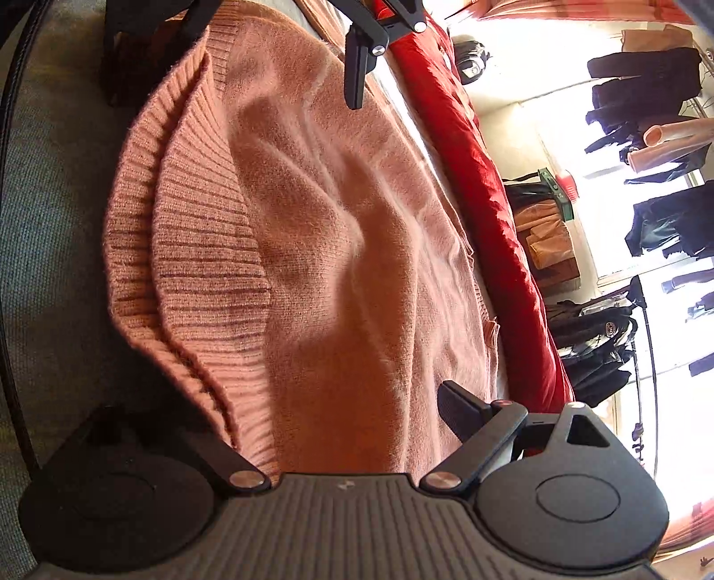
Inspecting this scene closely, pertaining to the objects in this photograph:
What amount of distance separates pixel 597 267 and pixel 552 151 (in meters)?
0.91

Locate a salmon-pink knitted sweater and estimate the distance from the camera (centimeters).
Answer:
(335, 223), 17.3 centimeters

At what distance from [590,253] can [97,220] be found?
2.46 m

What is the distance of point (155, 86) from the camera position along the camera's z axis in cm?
9.8

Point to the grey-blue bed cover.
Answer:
(54, 201)

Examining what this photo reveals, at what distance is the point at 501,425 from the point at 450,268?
292 millimetres

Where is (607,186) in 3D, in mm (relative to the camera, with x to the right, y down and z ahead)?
(1835, -863, 1733)

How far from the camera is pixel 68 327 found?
0.218ft

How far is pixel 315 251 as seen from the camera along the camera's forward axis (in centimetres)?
15.6

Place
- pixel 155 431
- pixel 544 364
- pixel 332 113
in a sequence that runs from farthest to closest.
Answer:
pixel 544 364 > pixel 332 113 > pixel 155 431

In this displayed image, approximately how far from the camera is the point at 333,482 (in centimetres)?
5.5

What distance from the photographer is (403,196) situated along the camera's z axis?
289mm

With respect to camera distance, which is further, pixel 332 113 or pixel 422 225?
pixel 422 225

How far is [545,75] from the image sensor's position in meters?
1.69

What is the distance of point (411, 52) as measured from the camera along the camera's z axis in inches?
28.30

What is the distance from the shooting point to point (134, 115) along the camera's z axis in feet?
0.30

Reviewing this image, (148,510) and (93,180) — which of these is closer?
(148,510)

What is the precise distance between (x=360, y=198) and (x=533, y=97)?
2.79 meters

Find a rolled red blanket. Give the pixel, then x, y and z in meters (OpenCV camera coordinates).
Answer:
(482, 179), at (0.293, -0.285, 0.658)

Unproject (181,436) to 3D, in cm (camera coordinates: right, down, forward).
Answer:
(-4.1, 3.1, 7.0)
